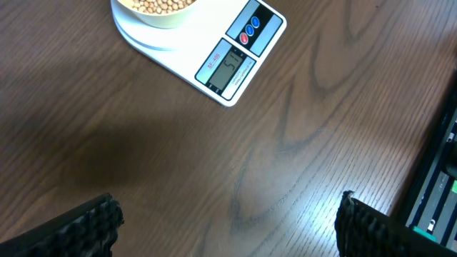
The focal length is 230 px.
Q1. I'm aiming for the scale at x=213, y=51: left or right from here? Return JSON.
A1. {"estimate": "left"}

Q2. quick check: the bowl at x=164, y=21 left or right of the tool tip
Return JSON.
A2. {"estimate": "left"}

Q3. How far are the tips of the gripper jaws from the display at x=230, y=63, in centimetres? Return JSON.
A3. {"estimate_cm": 23.9}

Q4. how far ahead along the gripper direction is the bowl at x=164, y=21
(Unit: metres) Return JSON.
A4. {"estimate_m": 0.207}

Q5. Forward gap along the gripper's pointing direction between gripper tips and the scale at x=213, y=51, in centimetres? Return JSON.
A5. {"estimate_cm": 24.4}

